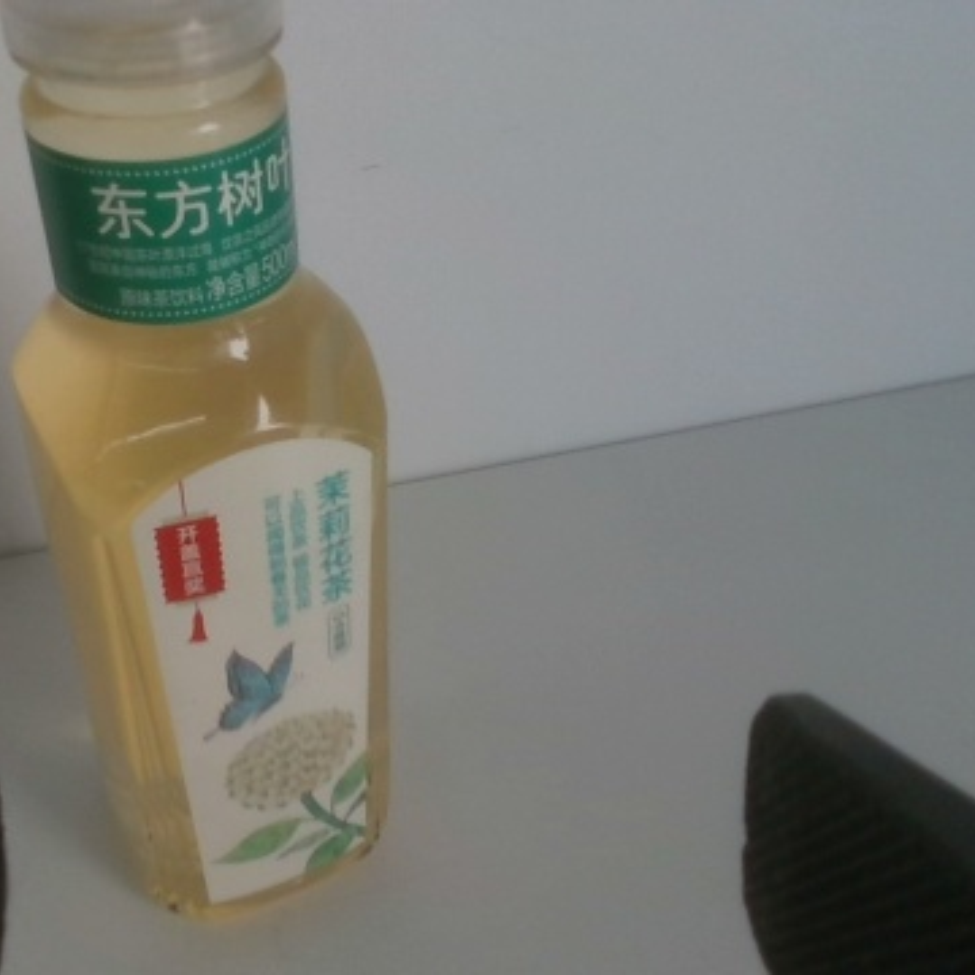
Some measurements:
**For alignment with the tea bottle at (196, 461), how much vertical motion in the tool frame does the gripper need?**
6 millimeters up

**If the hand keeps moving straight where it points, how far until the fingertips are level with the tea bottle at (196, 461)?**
84 millimeters

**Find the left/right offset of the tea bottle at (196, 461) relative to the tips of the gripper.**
27 millimeters left

